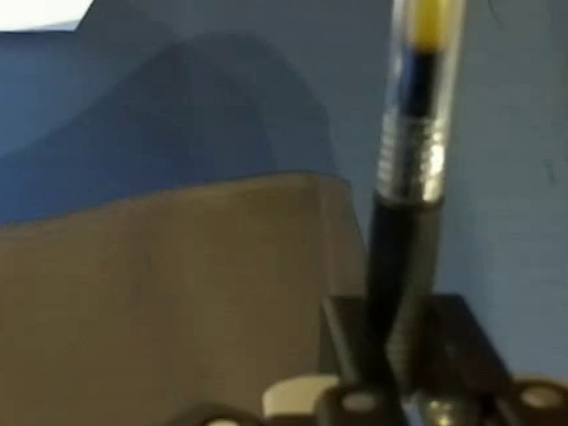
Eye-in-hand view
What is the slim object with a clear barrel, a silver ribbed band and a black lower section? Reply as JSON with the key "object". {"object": "pen"}
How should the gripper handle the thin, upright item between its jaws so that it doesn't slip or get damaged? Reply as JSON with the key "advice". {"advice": "Hold it with a gentle but firm grip and move slowly so it doesn't twist or slip."}
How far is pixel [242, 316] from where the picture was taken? About 52.0 centimetres.
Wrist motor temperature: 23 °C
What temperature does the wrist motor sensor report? 23 °C
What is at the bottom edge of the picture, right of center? Black gripper jaws
